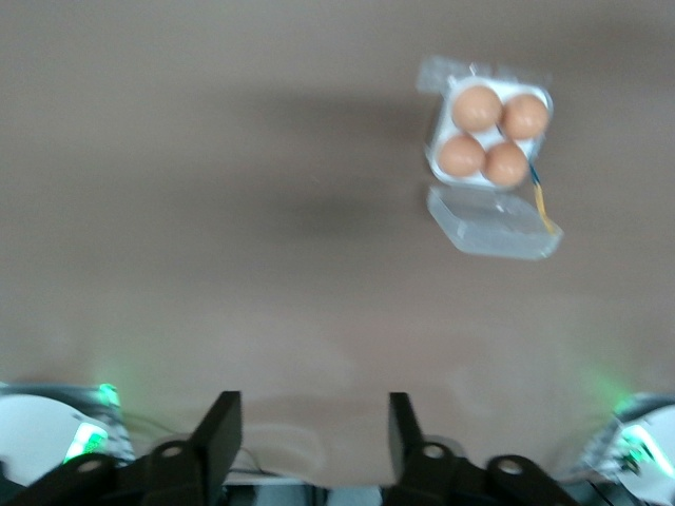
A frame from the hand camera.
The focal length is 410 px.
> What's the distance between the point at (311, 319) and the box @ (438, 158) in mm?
About 267 mm
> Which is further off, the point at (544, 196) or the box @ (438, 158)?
The point at (544, 196)
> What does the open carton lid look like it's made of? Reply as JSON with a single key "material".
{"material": "clear plastic"}
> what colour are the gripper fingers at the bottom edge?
black
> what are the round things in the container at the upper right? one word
eggs
